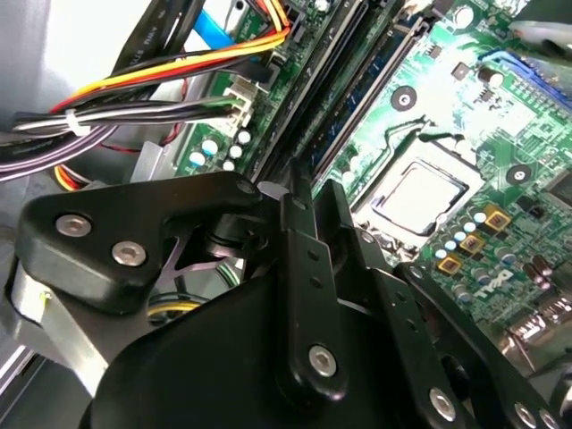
checking depth order, the spot at <268, 34> or the spot at <71, 322> nearer the camera?
the spot at <71, 322>

Please tell me the depth of the spot at <164, 44> as seen from the camera.
approx. 11.4 centimeters

Tell me if the spot at <403, 210> is beyond 10 centimeters from the camera. Yes or no?
yes

Pick the farther one: the spot at <505, 61> or the spot at <336, 401>.
the spot at <505, 61>

distance camera the spot at <481, 176>
approx. 17.9 centimeters

